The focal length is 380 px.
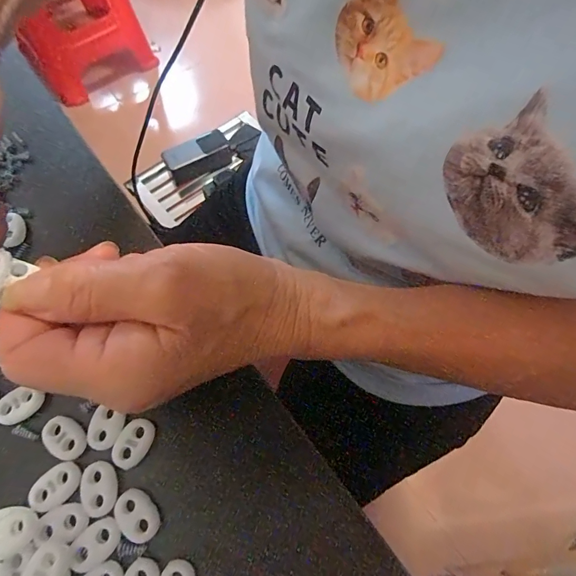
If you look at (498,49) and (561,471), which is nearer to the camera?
(498,49)

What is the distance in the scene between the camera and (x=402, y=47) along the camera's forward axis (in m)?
0.154

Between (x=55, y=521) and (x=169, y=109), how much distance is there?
5.266 feet

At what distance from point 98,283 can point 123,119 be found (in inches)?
59.39

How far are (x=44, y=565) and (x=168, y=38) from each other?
5.456 feet

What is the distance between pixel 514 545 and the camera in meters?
0.854

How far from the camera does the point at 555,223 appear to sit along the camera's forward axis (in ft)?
0.429

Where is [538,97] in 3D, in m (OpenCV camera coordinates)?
(0.080, -0.061, 0.122)

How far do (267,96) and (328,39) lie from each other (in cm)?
6.8

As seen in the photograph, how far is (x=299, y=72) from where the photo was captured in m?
0.191

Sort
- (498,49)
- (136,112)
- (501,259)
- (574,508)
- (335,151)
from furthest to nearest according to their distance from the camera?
(136,112)
(574,508)
(335,151)
(501,259)
(498,49)

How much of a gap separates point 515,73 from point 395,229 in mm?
89

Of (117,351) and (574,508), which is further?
(574,508)

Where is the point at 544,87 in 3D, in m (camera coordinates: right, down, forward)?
(0.081, -0.064, 0.121)

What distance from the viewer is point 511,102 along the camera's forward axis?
12.8 cm

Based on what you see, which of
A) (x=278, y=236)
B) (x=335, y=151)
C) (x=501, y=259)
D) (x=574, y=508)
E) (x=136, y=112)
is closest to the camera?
(x=501, y=259)

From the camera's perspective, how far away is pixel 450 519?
973 millimetres

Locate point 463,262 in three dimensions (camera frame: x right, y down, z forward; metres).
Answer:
(0.083, -0.012, 0.180)

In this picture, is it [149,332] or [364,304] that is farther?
[364,304]

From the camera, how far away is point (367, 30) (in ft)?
0.524

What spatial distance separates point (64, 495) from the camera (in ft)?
0.565

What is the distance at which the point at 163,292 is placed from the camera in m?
0.132

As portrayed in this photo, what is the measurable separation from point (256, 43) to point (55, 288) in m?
0.171
